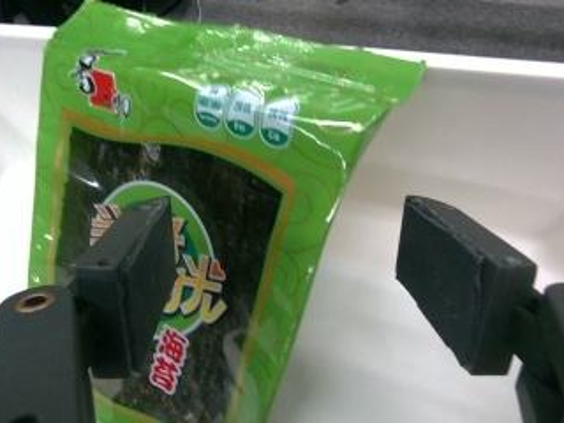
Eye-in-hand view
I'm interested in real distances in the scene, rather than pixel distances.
point (9, 89) / point (122, 341) distance ... 154mm
point (314, 341) / point (550, 80) distance ... 113mm
point (39, 51) / point (217, 360) distance ... 128mm
larger camera distance point (314, 341) or point (217, 360) ... point (314, 341)
point (550, 80) distance from viewpoint ... 96mm
